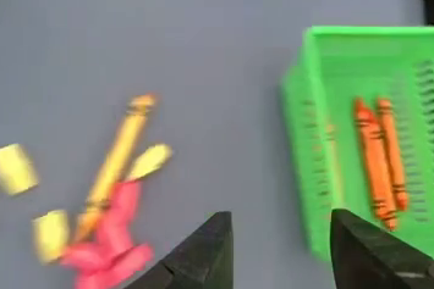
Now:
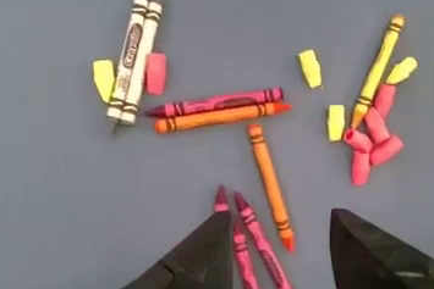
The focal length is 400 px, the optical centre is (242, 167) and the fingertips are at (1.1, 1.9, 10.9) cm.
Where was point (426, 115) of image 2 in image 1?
[189, 212]
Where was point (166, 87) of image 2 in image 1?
out of view
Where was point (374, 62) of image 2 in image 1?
[107, 156]
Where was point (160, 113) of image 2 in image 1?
out of view
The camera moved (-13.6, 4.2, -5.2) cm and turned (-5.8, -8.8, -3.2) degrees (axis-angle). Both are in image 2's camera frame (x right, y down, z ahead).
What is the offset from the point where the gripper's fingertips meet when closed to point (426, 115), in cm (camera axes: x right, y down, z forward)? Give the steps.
Match in image 1: (189, 212)
Lens distortion: small
Without the rotation = (189, 212) rotated by (5.8, 8.8, 3.2) degrees = (250, 170)
Disparity in x = 250 - 426 = -176 px
Pixels from centre = 250 - 242 = 8 px
Depth = (focal length * move right - pixels from centre * move ahead) / disparity = (400 * (-13.6) - 8 * (-5.2)) / (-176) = (-5440 - (-41.6)) / (-176) = -5398.4 / (-176) = 30.7 cm
Right of the camera = (x - centre x) * depth / focal length = (426 - 242) * 30.7 / 400 = 14.1 cm
Down from the camera = (y - centre y) * depth / focal length = (115 - 167) * 30.7 / 400 = -4.0 cm
From the fingertips = (right, down, depth) - fingertips = (14.1, -4.0, 30.7) - (1.1, 1.9, 10.9) = (13.0, -5.9, 19.8) cm
If I closed now, would that point be between the fingertips? no
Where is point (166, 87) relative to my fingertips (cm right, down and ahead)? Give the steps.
Match in image 1: out of view, so can't triangulate
Estimated depth: about 25.8 cm
Right of the camera = (x - centre x) * depth / focal length = (166 - 242) * 25.8 / 400 = -4.9 cm
Down from the camera = (y - centre y) * depth / focal length = (87 - 167) * 25.8 / 400 = -5.2 cm
From the fingertips = (right, down, depth) - fingertips = (-4.9, -5.2, 25.8) - (1.1, 1.9, 10.9) = (-6.0, -7.1, 14.9) cm
If I closed now, would that point be between the fingertips? no
